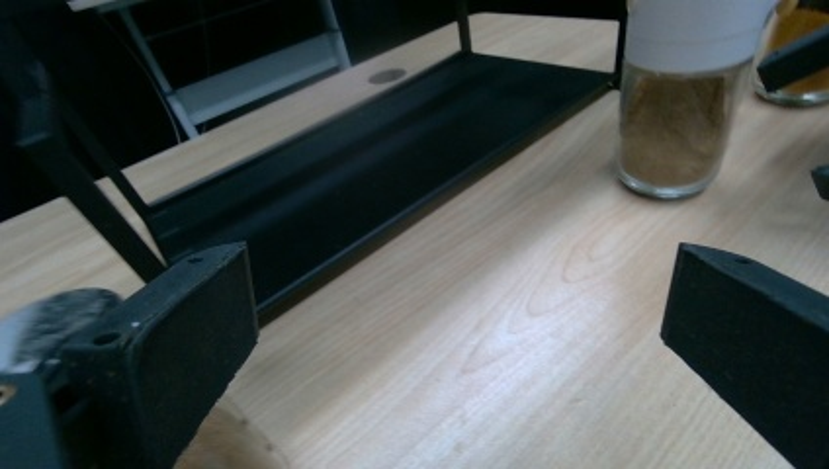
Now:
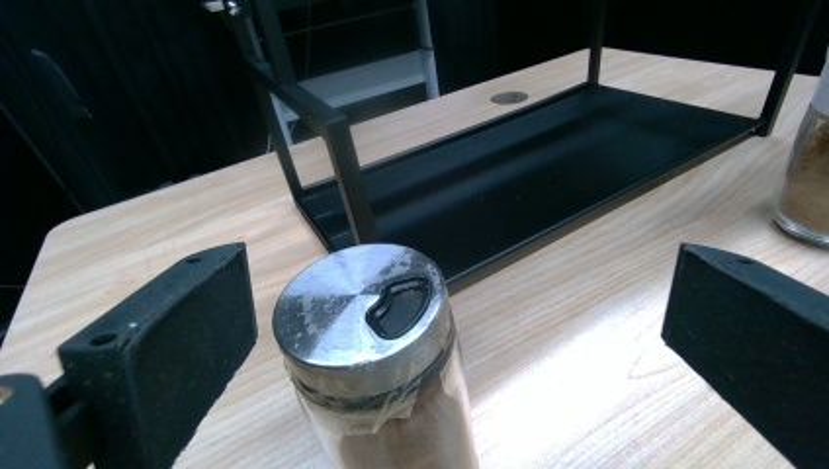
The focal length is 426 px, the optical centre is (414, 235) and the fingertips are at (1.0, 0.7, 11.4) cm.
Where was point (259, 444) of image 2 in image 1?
out of view
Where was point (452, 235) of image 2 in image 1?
[297, 239]
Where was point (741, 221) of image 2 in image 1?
[592, 182]
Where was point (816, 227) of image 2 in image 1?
[648, 180]
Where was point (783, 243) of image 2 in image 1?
[626, 200]
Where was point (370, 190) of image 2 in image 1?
[223, 198]
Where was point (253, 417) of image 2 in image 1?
out of view
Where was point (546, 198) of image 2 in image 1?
[404, 183]
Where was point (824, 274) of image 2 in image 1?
[658, 228]
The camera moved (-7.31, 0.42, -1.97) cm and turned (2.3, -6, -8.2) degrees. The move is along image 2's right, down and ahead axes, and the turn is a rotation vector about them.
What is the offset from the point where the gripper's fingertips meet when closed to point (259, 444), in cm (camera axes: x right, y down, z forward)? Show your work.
Match in image 1: out of view, so can't triangulate
Depth by eye ≈ 19.6 cm
Right of the camera = (x − centre x) × depth / focal length = (259 − 414) × 19.6 / 426 = -7.1 cm
Down from the camera = (y − centre y) × depth / focal length = (444 − 235) × 19.6 / 426 = 9.6 cm
Offset = (right, down, depth) − fingertips = (-7.1, 9.6, 19.6) − (1.0, 0.7, 11.4) = (-8.1, 8.9, 8.2) cm
Between the fingers? no
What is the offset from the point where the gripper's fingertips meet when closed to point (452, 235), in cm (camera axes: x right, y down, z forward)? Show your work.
Match in image 1: (297, 239)
Lens distortion: small
With the camera's turn undone = (297, 239) rotated by (-2.3, 6, 8.2) degrees = (343, 243)
Disparity in x = 343 − 452 = -109 px
Pixels from centre = 343 − 414 = -71 px
Depth = (focal length × move right − pixels from centre × move ahead) / disparity = (426 × (-7.31) − (-71) × (-1.97)) / (-109) = (-3114.06 − 139.87) / (-109) = -3253.93 / (-109) = 29.9 cm
Right of the camera = (x − centre x) × depth / focal length = (452 − 414) × 29.9 / 426 = 2.7 cm
Down from the camera = (y − centre y) × depth / focal length = (235 − 235) × 29.9 / 426 = 0.0 cm
Offset = (right, down, depth) − fingertips = (2.7, 0.0, 29.9) − (1.0, 0.7, 11.4) = (1.7, -0.7, 18.5) cm
Between the fingers? no
